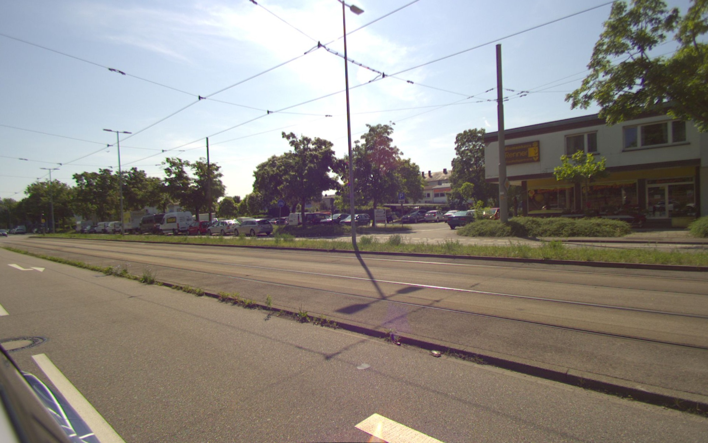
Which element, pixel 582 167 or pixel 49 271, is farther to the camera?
pixel 582 167

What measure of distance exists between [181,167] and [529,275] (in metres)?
46.8

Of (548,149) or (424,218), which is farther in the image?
(424,218)

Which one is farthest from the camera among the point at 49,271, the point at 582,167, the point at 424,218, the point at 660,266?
the point at 424,218

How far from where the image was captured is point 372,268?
33.0ft

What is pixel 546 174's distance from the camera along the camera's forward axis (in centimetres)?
2529

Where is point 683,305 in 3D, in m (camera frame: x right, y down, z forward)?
(4.83, 1.19, 5.31)

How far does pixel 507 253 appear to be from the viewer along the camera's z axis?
10711mm

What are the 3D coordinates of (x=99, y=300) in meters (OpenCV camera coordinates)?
(-5.19, 1.62, 7.66)

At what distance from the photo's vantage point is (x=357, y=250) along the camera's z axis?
46.4ft

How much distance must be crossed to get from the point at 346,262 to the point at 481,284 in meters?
5.18

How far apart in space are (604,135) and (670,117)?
3123 millimetres

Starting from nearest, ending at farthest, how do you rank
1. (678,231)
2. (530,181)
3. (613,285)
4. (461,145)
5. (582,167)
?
(613,285) → (678,231) → (582,167) → (530,181) → (461,145)

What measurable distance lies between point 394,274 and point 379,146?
86.7ft

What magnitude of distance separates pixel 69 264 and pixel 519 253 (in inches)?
677

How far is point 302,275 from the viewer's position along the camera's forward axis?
9.64 meters

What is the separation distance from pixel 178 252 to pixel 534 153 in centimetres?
2350

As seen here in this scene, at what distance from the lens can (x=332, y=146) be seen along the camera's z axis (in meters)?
33.4

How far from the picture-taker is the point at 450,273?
895cm

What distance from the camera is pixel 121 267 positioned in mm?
13488

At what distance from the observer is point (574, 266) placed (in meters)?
8.94

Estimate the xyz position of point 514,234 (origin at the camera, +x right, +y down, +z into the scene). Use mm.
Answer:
(8767, 718, 19443)

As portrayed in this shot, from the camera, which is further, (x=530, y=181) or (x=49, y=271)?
(x=530, y=181)
